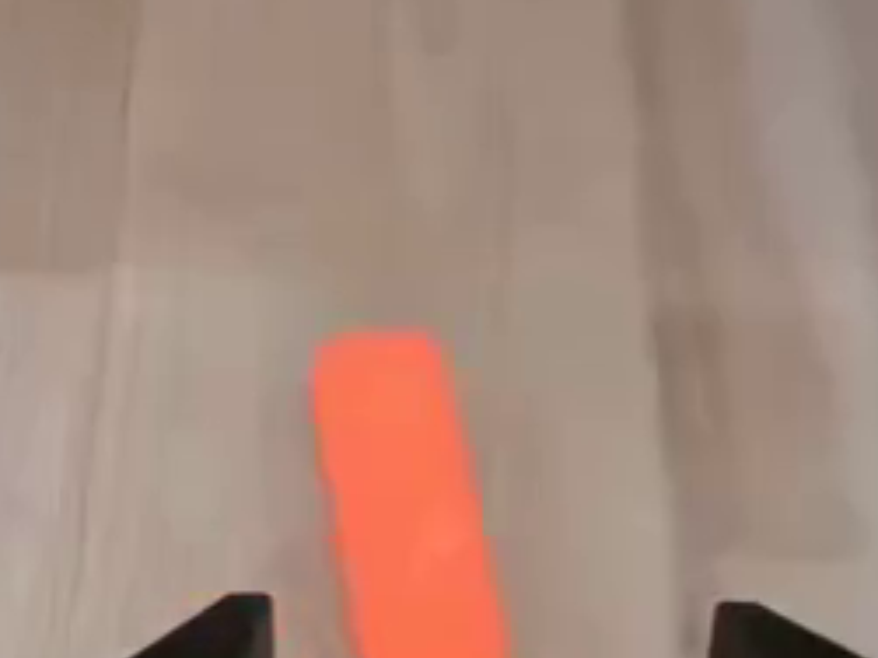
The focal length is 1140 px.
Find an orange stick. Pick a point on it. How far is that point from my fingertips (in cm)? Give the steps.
Where the fingertips would meet: pixel (486, 647), depth ≈ 11.0 cm
Orange stick: pixel (414, 523), depth ≈ 17.5 cm
Ahead = object depth − fingertip depth = 17.5 − 11.0 = 6.5 cm
Right of the fingertips ≈ -0.5 cm
Down from the fingertips ≈ -0.8 cm
Distance = √(ahead² + right² + down²) = √(6.5² + (-0.5)² + (-0.8)²) = 6.6 cm
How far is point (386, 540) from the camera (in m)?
0.17
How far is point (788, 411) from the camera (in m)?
0.20
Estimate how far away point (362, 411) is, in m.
0.18
